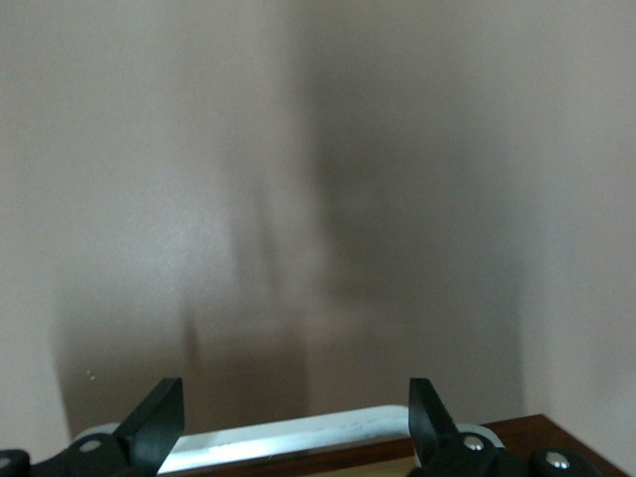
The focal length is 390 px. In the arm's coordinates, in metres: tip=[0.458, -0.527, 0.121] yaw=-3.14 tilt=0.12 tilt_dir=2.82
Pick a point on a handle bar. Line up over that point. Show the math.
Handle bar: at (298, 438)
Going straight down, the gripper lands at: (288, 304)
Gap right in the picture ≈ 0.000 m
Gap up in the picture ≈ -0.022 m
Picture right, in the arm's axes = (cos(yaw), sin(yaw)) = (cos(-3.14), sin(-3.14)) = (-1.000, -0.002)
Picture up, in the arm's axes = (-sin(yaw), cos(yaw)) = (0.002, -1.000)
Move = gap right · picture right + gap up · picture up = 0.000 · (-1.000, -0.002) + (-0.022) · (0.002, -1.000) = (0.000, 0.022) m
Goal = tip + move = (0.458, -0.527) + (0.000, 0.022) = (0.458, -0.505) m
Distance to move = √(0.000² + 0.022²) = 0.022 m
Lined up before moving (within 0.02 m)? 0.022 ≥ 0.02, so no
